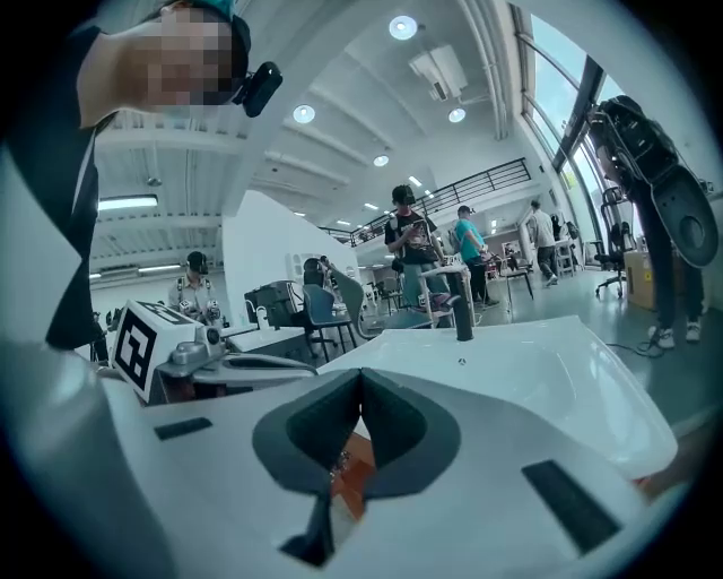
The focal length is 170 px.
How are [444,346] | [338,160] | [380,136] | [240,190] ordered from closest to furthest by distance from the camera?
[444,346] < [240,190] < [380,136] < [338,160]

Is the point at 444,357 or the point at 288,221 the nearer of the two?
the point at 444,357

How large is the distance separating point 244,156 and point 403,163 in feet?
20.237

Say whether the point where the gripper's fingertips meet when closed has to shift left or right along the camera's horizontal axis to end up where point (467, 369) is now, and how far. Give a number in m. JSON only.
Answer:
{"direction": "right", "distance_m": 0.213}

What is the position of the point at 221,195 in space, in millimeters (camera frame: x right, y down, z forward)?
(-2202, -1452, 2078)

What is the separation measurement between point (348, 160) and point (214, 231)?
554.0 centimetres

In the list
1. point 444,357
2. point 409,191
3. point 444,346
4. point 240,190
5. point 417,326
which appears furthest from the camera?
point 240,190

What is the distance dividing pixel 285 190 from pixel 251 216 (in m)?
4.442

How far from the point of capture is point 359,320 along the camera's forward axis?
79.9cm

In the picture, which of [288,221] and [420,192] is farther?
[420,192]

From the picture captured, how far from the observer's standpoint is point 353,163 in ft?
20.113

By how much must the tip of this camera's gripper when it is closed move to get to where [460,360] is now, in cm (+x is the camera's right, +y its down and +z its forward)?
(22.0, 10.4, 20.9)

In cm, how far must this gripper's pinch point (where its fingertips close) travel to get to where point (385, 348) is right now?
40.7

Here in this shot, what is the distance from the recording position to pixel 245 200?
301.3cm

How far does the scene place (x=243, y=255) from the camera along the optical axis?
8.989 ft

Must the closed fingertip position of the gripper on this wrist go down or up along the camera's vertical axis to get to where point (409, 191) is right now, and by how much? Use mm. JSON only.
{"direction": "up", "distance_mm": 824}

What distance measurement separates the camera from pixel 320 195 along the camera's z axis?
288.87 inches

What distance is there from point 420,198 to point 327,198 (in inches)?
170.76

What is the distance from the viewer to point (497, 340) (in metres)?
0.325

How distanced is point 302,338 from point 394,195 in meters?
1.310

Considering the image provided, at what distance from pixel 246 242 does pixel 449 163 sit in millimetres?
6472

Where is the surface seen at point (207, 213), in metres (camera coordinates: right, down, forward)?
(-2.787, -1.331, 2.340)

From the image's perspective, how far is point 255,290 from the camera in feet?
8.206

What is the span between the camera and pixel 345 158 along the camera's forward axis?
18.965 ft

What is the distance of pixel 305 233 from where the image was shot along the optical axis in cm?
430.4

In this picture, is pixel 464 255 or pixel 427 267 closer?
pixel 427 267

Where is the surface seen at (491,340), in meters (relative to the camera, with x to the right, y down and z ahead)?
(0.311, 0.129, 0.334)
